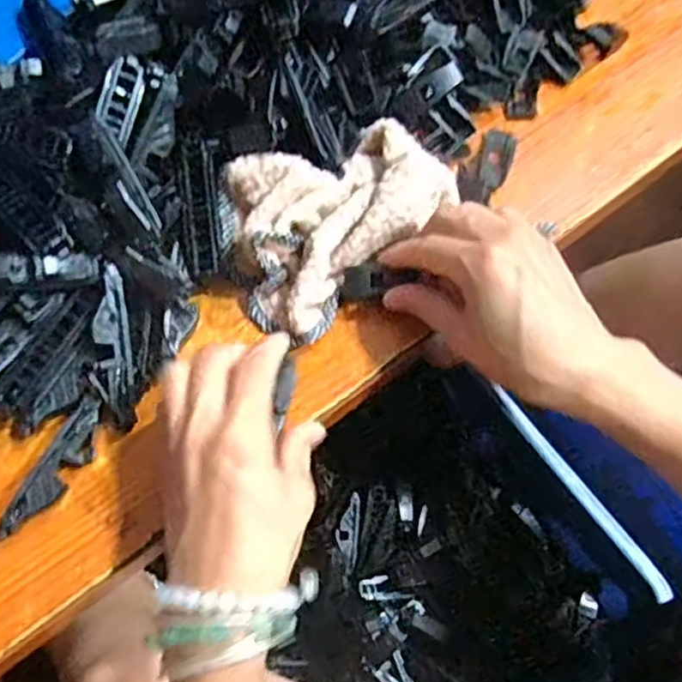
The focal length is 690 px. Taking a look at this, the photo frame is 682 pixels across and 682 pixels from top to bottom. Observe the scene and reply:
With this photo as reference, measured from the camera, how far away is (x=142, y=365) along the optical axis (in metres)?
0.356

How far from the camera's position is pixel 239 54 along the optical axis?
39.9 centimetres

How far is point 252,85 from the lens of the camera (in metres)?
0.401

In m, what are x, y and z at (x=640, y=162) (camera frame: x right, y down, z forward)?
(0.181, -0.107, 0.438)

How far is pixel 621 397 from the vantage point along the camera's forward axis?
315 millimetres

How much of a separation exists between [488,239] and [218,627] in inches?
8.25

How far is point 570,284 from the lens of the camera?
0.347m

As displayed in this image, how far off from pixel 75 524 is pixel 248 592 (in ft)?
0.382

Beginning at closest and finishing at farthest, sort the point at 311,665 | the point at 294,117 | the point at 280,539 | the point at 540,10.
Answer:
the point at 280,539
the point at 294,117
the point at 540,10
the point at 311,665

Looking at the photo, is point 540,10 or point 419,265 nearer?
point 419,265

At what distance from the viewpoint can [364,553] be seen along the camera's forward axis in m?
0.643

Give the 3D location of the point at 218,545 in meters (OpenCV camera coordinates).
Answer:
(-0.050, 0.084, 0.274)

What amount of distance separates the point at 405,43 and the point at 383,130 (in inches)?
2.80

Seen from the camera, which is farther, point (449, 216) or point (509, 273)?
point (449, 216)

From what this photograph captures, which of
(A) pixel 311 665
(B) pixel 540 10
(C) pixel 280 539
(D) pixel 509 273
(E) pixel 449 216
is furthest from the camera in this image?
(A) pixel 311 665

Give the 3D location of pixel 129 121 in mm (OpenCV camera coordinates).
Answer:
(-114, -118, 376)

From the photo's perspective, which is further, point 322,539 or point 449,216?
point 322,539

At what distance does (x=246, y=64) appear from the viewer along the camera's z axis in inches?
15.73

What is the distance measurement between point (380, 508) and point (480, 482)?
0.366 feet

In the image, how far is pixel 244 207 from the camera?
38.5 cm

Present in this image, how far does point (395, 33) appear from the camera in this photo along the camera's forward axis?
0.418 m

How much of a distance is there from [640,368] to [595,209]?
13.5cm

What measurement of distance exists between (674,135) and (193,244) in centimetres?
30.5
